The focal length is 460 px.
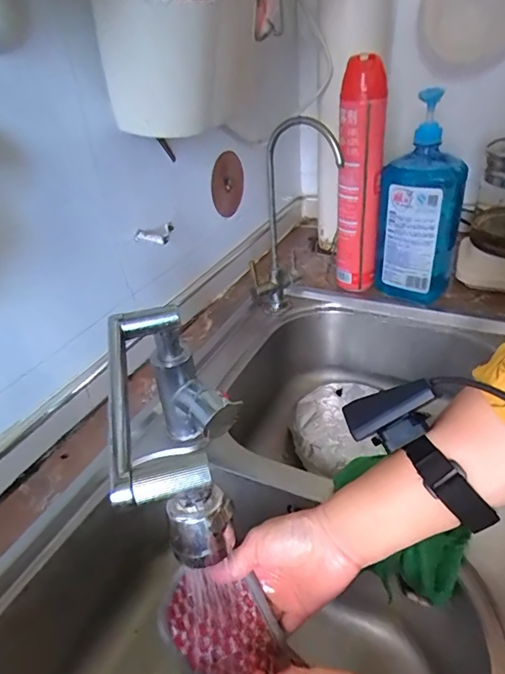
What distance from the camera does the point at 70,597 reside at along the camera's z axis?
462mm

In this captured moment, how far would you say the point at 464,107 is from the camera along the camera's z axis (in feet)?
2.61

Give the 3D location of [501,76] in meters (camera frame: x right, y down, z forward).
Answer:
(0.419, -0.438, 0.773)

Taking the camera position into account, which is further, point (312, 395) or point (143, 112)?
point (312, 395)

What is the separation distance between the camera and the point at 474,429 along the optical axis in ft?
1.03

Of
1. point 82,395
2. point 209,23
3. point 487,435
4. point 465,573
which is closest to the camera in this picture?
point 487,435

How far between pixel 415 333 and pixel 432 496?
17.60 inches

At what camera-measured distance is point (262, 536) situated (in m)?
0.35

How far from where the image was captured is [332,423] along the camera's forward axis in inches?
26.61

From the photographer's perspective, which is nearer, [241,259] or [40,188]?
[40,188]

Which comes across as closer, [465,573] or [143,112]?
[465,573]

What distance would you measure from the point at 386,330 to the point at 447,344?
101mm

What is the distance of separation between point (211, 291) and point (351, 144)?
31.4 centimetres

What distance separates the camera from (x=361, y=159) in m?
0.65

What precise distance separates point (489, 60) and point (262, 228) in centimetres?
46.8

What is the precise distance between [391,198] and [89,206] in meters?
0.43

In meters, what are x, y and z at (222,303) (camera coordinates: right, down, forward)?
(-0.052, -0.057, 0.794)

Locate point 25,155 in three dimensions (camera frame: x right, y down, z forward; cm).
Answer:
(-25.5, -20.4, 51.7)

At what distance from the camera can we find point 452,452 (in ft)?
1.04

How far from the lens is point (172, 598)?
380 millimetres

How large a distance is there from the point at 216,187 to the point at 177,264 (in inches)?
5.85

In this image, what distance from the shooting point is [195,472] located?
0.32m

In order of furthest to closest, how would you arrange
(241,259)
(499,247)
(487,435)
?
(241,259), (499,247), (487,435)
